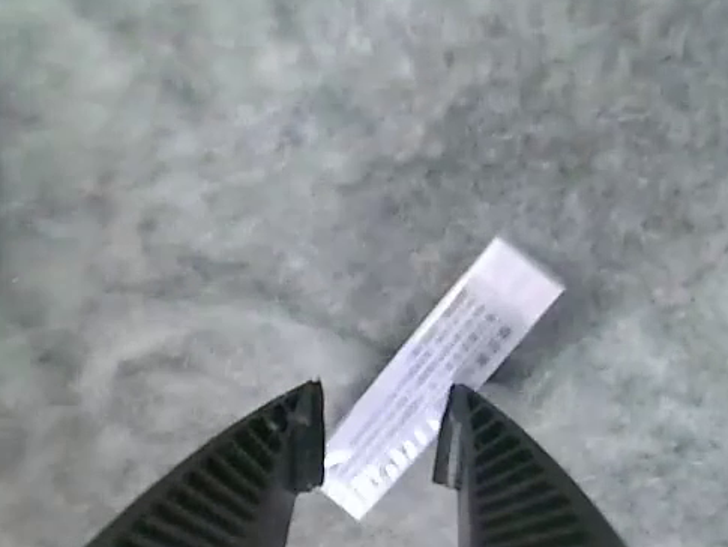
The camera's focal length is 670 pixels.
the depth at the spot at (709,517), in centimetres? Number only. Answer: 15.2
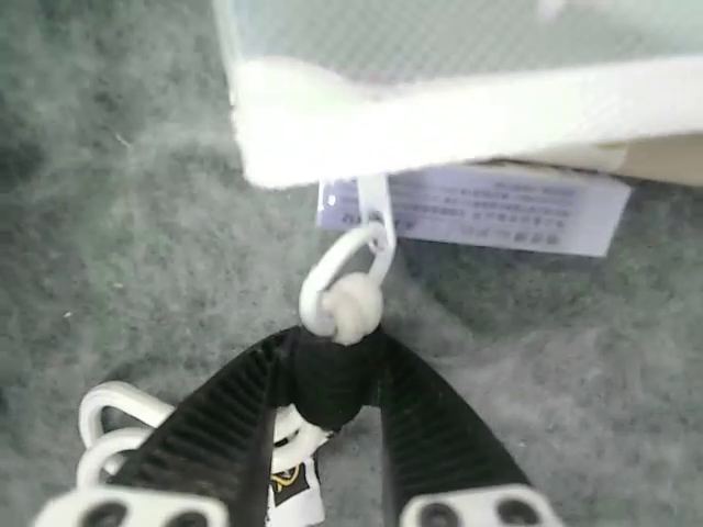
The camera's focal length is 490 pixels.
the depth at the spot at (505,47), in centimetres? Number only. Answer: 9.7
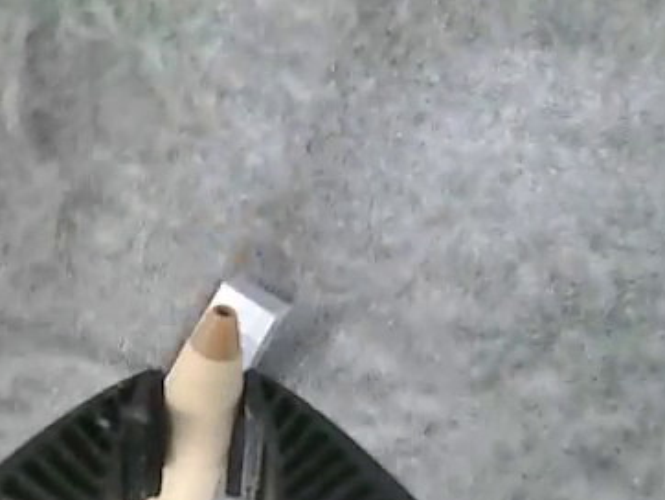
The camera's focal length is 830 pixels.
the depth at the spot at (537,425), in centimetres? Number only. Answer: 21.9
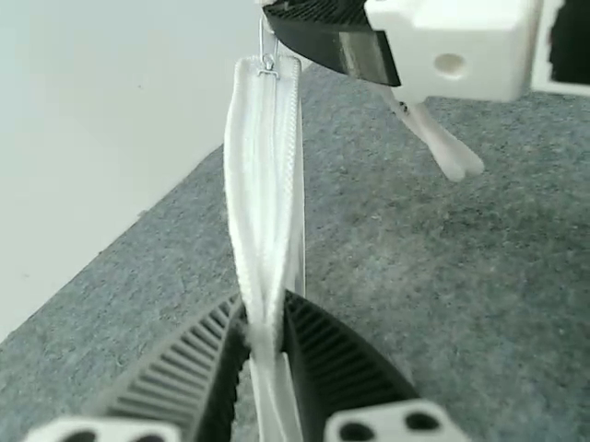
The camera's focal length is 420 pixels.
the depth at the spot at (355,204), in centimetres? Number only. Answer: 34.7
